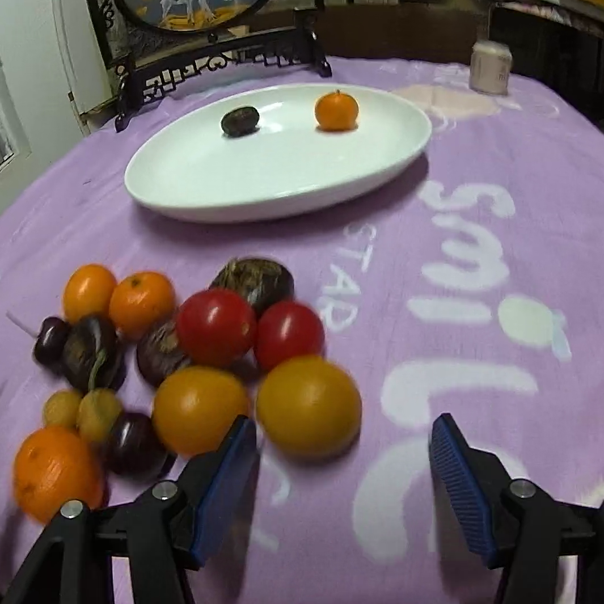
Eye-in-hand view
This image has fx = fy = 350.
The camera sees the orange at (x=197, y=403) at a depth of 11 centimeters.
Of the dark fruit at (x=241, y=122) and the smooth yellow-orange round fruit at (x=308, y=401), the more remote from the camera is the dark fruit.
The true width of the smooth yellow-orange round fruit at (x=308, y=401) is 3 centimeters.
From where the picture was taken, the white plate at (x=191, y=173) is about 26 centimeters away.
